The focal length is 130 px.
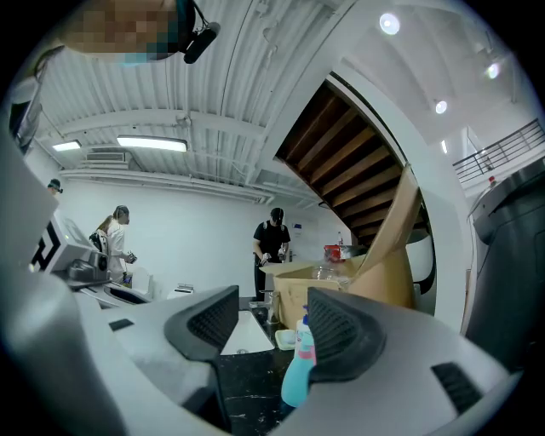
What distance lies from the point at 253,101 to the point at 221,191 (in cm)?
181.5

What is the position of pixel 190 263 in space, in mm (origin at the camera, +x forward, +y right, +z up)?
(2107, -1535, -801)

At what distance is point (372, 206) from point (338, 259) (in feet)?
4.752

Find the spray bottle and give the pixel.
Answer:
(295,375)

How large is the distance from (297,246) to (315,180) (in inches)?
70.10

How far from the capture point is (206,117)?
1.257 meters

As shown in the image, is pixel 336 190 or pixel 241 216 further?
pixel 241 216

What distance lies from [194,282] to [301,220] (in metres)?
2.879

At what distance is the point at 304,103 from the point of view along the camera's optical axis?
1.035 metres

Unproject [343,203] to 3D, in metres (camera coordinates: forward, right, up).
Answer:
(1.953, 1.170, 0.291)

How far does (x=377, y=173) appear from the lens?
1350mm

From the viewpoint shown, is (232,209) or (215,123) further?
(232,209)

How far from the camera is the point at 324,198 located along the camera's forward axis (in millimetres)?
2065

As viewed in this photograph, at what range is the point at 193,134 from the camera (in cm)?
154.0

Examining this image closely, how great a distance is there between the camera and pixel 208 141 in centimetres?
170.9

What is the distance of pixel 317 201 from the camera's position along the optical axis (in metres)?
3.121

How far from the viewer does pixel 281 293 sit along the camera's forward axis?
1.910 ft

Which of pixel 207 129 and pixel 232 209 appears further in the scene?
pixel 232 209
